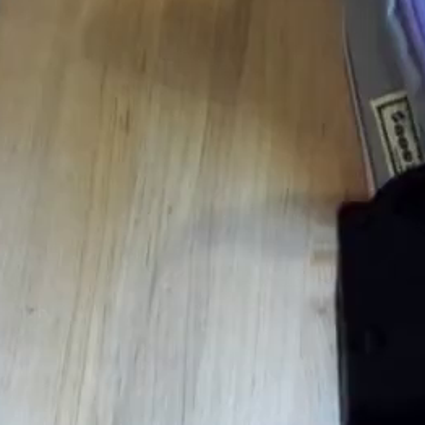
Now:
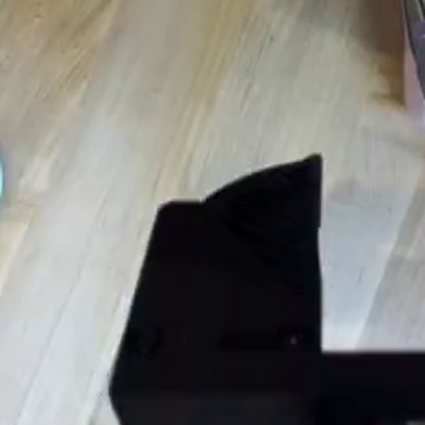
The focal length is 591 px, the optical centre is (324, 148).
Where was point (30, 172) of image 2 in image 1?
out of view
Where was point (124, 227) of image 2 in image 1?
out of view
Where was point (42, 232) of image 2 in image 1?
out of view
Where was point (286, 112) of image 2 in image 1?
[210, 303]
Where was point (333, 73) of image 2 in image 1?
[259, 238]
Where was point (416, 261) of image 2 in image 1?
out of view
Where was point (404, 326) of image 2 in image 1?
out of view
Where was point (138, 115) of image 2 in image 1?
[11, 351]
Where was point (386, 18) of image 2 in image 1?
[310, 153]
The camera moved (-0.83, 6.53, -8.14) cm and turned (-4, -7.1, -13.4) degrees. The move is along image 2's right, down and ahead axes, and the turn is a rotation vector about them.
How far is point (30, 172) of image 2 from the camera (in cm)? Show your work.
In image 1: out of view, so can't triangulate
Depth ~ 39.7 cm
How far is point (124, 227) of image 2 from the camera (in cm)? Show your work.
In image 1: out of view, so can't triangulate
Depth ~ 37.9 cm
